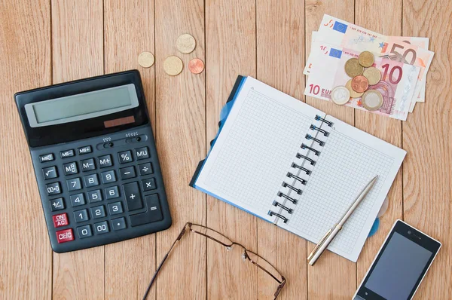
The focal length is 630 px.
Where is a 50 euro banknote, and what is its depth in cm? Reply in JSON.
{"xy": [376, 46], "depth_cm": 76.4}
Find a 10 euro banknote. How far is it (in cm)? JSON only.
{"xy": [337, 76], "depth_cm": 76.4}
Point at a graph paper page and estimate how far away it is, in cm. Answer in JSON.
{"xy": [255, 148], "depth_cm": 75.9}
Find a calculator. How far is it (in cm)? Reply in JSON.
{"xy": [94, 160], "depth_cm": 73.2}
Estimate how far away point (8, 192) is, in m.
0.749
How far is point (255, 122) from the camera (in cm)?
76.1
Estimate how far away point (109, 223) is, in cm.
73.3
